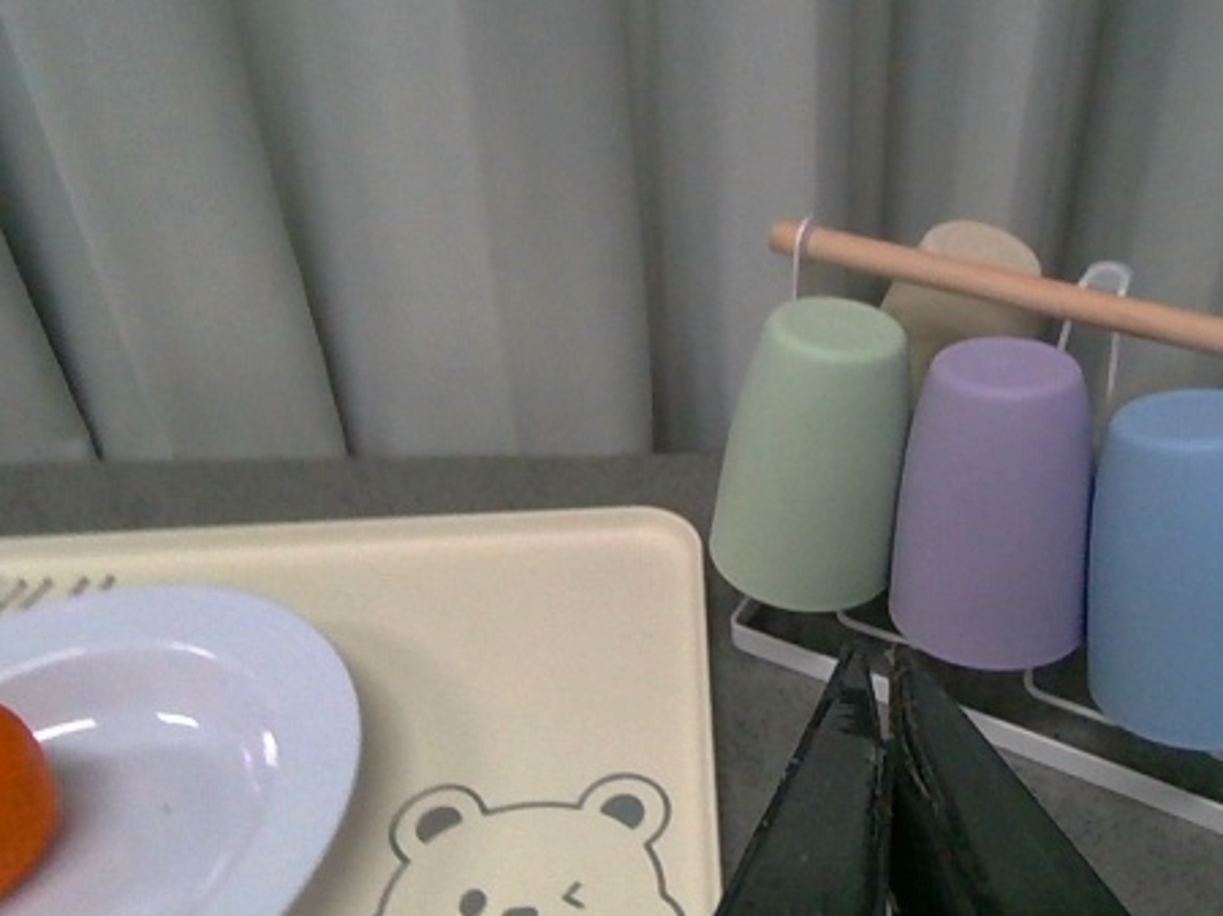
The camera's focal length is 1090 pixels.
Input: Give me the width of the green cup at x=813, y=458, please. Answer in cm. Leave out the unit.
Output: 6.8
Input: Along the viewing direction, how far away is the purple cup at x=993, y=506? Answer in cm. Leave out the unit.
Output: 36.6
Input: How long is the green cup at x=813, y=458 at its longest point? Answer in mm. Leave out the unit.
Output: 123
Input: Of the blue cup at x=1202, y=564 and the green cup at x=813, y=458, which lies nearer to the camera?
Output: blue cup
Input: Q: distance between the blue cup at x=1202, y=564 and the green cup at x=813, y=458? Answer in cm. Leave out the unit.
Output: 13.5
